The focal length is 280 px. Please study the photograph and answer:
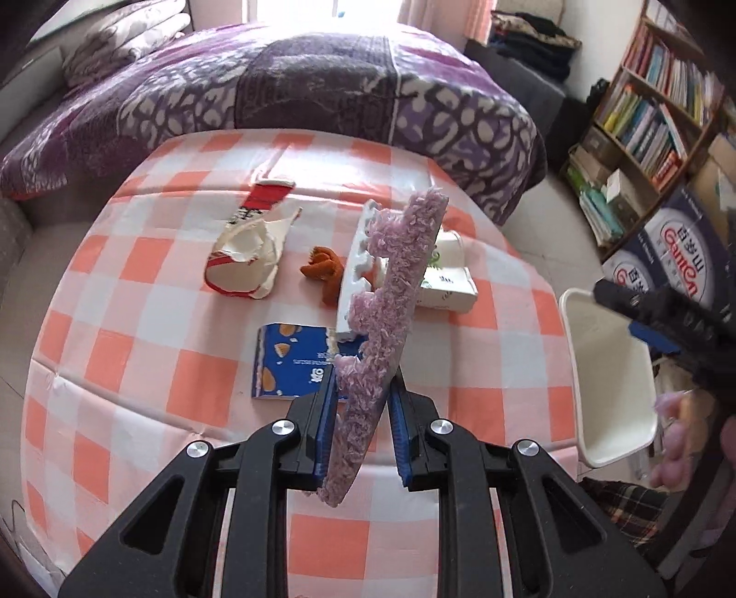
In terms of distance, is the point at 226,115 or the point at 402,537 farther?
the point at 226,115

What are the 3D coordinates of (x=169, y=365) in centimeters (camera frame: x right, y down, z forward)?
(-16.0, 5.1, 19.3)

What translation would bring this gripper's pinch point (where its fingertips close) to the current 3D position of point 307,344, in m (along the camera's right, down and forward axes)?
(-0.040, -0.005, 0.074)

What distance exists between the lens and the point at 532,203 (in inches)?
32.06

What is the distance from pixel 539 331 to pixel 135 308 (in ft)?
1.33

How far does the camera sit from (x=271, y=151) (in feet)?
1.07

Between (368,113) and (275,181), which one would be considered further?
(368,113)

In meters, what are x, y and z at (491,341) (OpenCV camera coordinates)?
(0.120, 0.034, 0.243)

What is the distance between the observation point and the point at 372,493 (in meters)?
0.17

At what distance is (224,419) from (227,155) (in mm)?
331

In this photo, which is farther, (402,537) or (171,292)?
(171,292)

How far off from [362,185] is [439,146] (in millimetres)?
196

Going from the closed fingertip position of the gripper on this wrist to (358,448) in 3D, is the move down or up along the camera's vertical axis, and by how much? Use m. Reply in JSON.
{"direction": "down", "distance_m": 0.021}

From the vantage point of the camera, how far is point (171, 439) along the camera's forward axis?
166 mm

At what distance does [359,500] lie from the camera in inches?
6.67

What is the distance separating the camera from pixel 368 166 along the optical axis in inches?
13.08

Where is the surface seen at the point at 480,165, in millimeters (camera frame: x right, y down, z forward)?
(198, -234, 408)

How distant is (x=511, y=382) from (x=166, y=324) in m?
0.32

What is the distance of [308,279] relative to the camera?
24.8 centimetres

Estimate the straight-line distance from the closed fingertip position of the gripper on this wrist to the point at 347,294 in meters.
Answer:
0.09

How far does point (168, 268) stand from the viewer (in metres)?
0.23

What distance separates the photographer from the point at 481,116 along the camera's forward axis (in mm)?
364

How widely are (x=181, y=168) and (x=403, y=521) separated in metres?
0.46

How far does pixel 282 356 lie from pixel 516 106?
57.3cm

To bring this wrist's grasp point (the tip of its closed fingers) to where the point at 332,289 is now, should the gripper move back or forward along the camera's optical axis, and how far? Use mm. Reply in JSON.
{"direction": "forward", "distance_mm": 101}

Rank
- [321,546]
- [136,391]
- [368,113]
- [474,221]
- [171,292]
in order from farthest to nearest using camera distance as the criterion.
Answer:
[368,113]
[474,221]
[171,292]
[136,391]
[321,546]

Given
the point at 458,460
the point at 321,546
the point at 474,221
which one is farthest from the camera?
the point at 474,221
